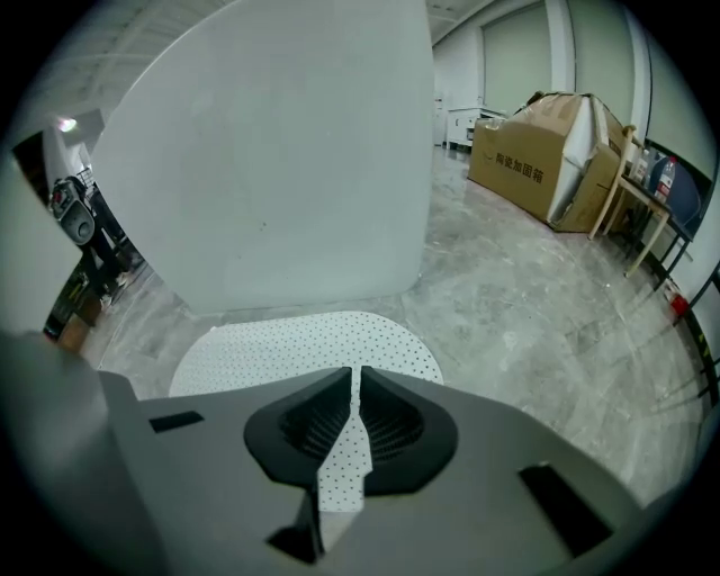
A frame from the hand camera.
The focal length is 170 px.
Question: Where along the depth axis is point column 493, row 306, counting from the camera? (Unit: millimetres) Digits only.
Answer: 362

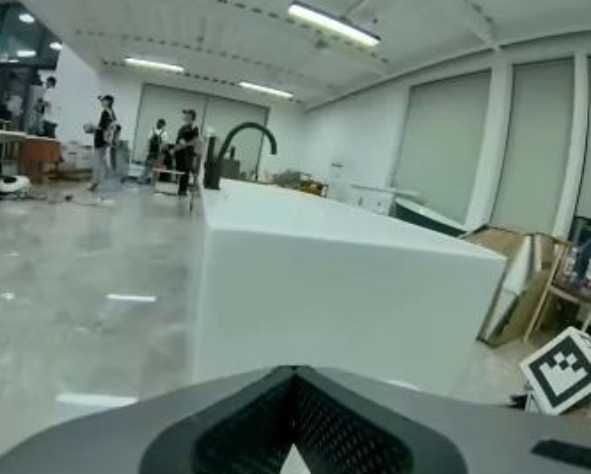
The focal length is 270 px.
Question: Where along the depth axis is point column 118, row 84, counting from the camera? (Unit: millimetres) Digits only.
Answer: 4651

